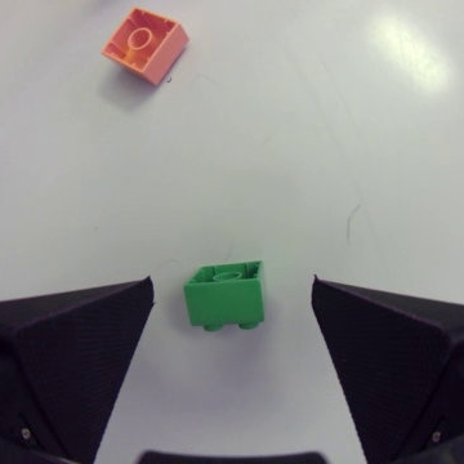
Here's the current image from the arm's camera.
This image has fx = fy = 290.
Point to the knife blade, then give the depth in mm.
The camera can't see the knife blade from here.
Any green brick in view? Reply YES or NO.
YES
